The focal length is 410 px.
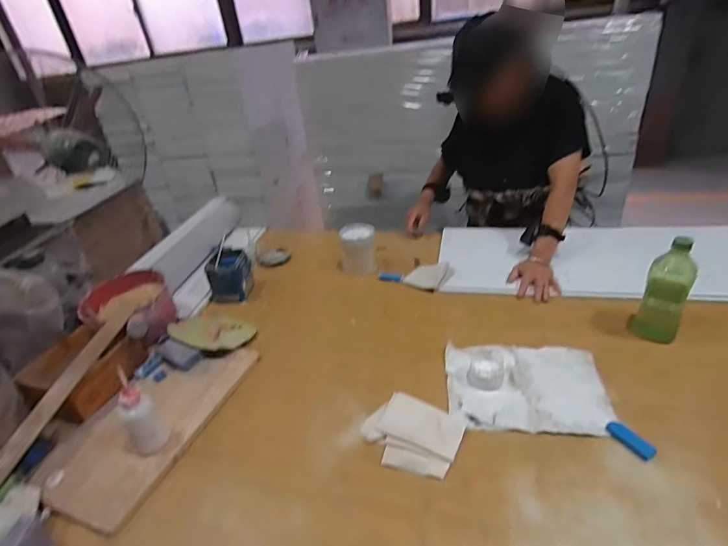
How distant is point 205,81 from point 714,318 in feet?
6.913

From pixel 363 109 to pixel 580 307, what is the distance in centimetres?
124.7

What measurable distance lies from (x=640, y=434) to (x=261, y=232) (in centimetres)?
123.4

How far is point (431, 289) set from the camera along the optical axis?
42.06 inches

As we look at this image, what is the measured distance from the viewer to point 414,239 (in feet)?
4.366

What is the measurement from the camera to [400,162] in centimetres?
189.1

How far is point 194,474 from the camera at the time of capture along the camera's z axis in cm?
68.5

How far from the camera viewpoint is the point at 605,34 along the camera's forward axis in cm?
147.0

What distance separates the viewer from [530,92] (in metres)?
1.076

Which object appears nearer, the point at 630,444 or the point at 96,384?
the point at 630,444

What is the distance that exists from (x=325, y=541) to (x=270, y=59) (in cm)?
214.8

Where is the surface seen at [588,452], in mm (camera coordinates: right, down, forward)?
(349, 278, 641)

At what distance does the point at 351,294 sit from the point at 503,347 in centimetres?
41.7

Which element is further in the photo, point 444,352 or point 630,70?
point 630,70

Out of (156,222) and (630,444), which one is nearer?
(630,444)

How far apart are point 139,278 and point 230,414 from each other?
1.686 feet

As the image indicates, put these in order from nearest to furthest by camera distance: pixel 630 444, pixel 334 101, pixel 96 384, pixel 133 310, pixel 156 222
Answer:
pixel 630 444, pixel 96 384, pixel 133 310, pixel 156 222, pixel 334 101

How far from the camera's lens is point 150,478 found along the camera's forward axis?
680mm

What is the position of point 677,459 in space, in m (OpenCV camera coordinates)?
(0.465, 0.277, 0.614)

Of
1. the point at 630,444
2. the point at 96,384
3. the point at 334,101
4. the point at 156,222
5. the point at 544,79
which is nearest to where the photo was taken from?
the point at 630,444

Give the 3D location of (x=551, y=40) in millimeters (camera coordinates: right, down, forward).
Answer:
(453, -563, 1001)

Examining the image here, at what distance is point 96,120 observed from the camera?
1822 millimetres

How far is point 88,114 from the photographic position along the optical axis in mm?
1757
